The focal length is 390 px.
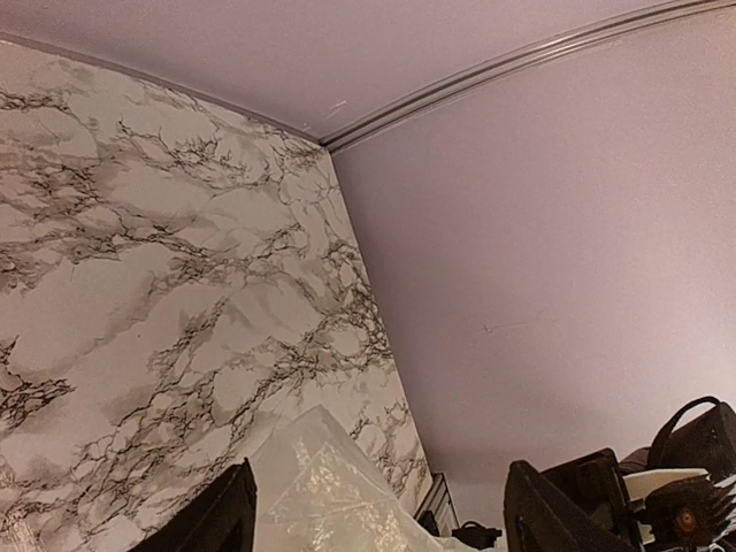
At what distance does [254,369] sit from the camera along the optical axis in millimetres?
403

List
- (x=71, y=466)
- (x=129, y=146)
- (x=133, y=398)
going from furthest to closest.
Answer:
(x=129, y=146) → (x=133, y=398) → (x=71, y=466)

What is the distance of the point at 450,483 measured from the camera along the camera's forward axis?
0.727 metres

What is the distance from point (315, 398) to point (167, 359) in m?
0.218

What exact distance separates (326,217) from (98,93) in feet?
1.368

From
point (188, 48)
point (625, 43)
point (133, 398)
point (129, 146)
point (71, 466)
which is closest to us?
point (71, 466)

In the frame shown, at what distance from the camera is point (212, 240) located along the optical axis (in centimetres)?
40.2

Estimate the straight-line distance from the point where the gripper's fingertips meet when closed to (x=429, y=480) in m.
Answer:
0.693

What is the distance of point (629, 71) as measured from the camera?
537 millimetres

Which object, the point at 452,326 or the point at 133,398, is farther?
the point at 452,326

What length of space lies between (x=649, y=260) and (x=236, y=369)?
0.655m

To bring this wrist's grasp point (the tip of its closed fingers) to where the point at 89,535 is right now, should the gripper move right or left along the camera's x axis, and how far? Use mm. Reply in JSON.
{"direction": "left", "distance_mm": 206}

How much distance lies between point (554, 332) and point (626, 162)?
331 millimetres

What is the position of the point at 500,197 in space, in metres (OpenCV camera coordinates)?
(0.225, -0.155, 0.659)

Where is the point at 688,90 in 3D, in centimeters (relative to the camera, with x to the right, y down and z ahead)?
(57.7, -35.6, 49.1)

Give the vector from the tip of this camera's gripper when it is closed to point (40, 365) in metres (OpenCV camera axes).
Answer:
(-0.241, 0.005, 0.110)

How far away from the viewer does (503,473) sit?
2.238 ft

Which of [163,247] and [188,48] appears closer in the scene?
[163,247]

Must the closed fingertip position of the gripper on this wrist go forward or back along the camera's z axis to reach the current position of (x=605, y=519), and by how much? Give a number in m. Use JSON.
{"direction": "forward", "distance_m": 0.079}

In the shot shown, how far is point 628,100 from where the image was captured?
0.546m

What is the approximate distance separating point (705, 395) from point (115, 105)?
97.8 centimetres

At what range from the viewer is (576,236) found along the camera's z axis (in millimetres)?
609

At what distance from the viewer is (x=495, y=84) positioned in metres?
0.645

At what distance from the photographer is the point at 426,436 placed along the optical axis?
0.741 metres

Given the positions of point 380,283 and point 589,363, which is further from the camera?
point 380,283

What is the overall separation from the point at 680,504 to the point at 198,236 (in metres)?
0.458

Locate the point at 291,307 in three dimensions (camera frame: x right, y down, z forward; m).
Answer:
(-0.109, 0.031, 0.496)
